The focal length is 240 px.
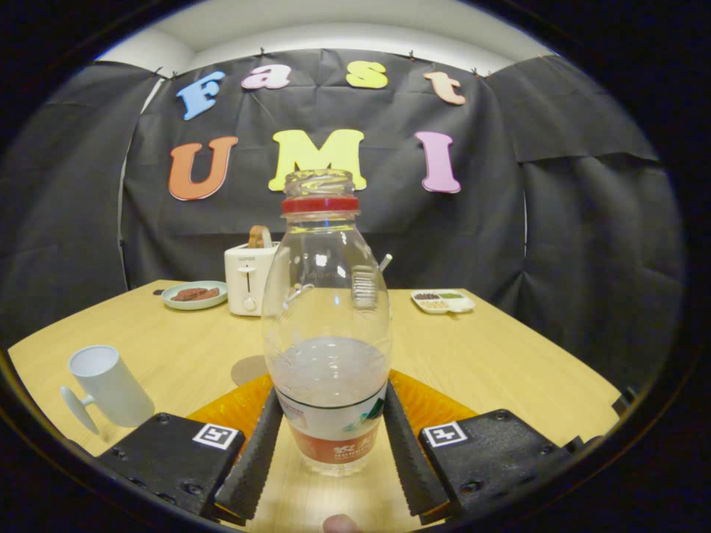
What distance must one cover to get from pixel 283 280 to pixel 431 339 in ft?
1.305

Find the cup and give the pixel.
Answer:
(109,385)

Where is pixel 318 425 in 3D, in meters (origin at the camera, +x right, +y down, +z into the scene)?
(-0.015, 0.085, 0.089)

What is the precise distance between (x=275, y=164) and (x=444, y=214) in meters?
0.649

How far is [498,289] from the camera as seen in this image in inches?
34.55

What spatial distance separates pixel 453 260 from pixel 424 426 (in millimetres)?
858

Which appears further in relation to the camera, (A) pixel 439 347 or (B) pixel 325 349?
(A) pixel 439 347

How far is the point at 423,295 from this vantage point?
24.41 inches

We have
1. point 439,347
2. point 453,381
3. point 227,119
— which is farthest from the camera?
point 227,119

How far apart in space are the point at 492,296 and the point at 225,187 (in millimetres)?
1156

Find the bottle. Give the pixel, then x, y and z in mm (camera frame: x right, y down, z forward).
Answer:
(326, 326), at (-10, 25, 87)

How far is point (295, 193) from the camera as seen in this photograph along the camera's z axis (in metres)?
0.093

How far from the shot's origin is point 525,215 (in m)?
0.834

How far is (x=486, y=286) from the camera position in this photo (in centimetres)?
87.3

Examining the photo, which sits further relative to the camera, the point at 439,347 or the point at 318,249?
the point at 439,347

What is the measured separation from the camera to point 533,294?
79.3 centimetres

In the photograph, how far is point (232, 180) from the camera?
0.777m

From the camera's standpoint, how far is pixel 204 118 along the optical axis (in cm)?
74.7

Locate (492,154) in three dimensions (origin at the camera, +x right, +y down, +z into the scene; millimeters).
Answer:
(595, -545, 802)
